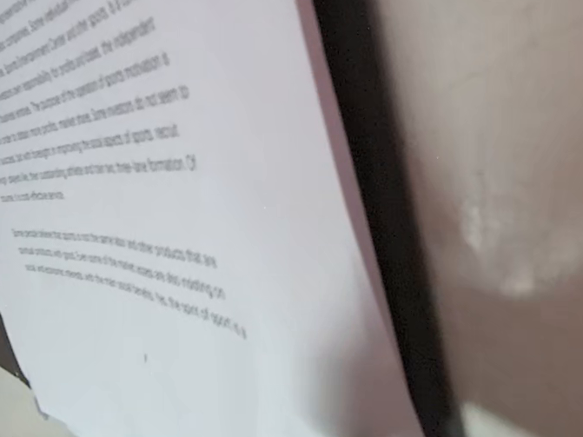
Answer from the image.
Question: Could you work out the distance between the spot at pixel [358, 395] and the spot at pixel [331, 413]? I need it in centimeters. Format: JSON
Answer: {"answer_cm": 0.9}

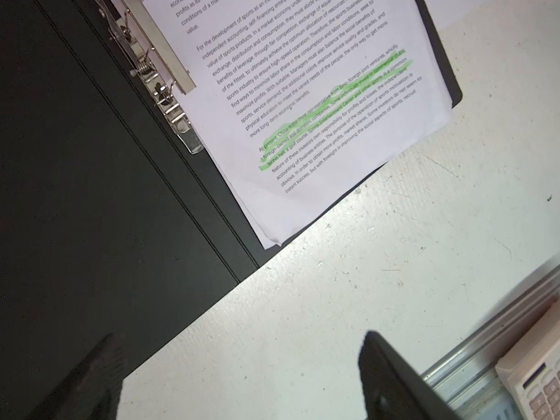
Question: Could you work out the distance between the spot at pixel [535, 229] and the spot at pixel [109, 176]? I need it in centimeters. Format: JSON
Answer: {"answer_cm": 42.2}

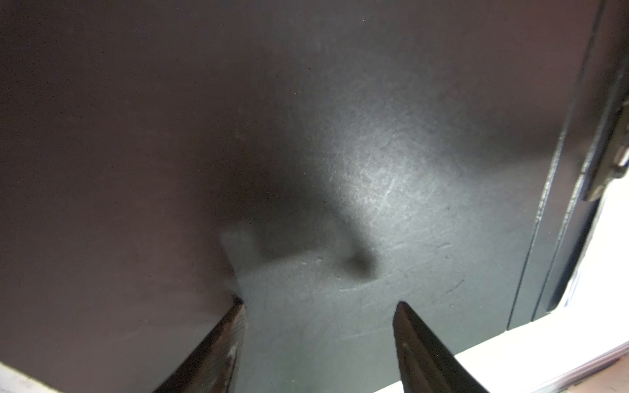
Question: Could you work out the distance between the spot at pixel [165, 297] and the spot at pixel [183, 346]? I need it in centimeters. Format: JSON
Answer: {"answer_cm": 2.9}

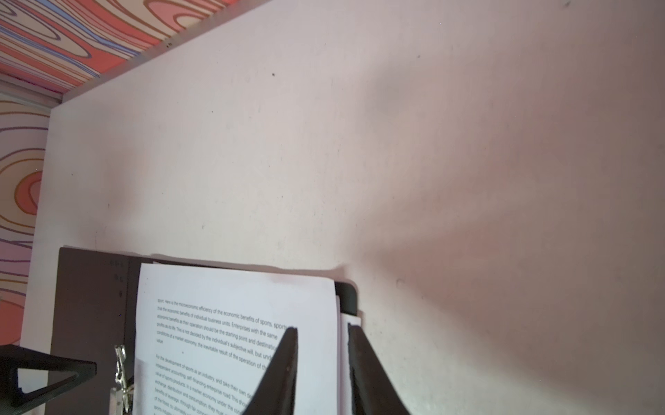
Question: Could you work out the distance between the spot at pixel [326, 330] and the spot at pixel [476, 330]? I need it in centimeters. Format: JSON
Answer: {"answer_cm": 7.3}

